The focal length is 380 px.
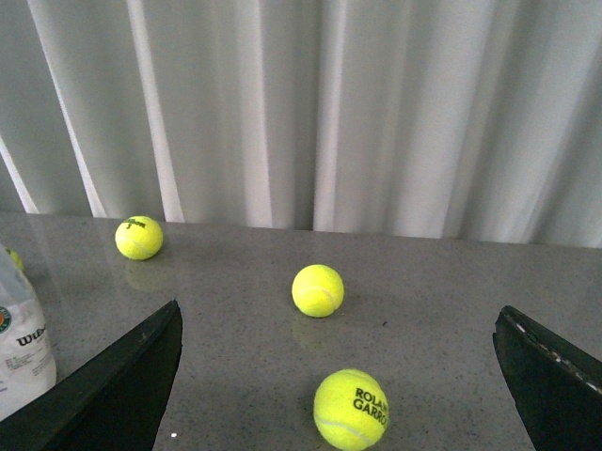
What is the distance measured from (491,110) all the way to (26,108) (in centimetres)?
77.4

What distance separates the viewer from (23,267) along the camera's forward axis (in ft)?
1.911

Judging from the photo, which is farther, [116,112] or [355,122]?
[116,112]

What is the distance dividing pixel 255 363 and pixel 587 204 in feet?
2.060

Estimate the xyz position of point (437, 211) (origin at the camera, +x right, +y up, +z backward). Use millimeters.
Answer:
(243, 32, -664)

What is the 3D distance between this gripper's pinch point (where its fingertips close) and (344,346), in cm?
37.7

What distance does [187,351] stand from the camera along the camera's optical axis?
1.447ft

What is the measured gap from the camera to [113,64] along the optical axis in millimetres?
588

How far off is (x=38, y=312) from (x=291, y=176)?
1.440ft

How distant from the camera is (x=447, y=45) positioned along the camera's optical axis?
52.5 centimetres

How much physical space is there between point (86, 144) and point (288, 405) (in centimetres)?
53.8

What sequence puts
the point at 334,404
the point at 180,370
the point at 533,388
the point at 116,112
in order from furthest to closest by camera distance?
the point at 116,112, the point at 180,370, the point at 334,404, the point at 533,388

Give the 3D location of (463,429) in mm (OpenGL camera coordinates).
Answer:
(159, -197, -364)

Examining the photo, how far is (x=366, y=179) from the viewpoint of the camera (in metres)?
0.663

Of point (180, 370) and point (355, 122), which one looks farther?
point (355, 122)

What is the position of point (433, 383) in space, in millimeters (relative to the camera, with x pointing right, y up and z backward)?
(146, -171, -412)

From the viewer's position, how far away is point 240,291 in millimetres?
543

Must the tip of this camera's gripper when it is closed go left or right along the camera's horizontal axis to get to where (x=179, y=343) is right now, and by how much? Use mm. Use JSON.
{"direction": "left", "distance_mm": 40}

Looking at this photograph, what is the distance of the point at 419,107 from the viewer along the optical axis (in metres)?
0.586

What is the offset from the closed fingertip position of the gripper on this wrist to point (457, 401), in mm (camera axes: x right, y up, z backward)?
(157, -159, -292)

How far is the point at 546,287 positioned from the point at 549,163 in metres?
0.198

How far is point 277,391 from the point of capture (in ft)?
1.300

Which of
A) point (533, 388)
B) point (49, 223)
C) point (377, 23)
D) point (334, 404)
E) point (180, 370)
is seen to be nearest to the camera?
point (533, 388)

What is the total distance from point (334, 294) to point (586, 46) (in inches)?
18.87

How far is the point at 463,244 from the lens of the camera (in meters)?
0.674

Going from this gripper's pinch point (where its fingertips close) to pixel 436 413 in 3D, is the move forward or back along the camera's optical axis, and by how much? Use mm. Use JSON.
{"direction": "forward", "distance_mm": 278}
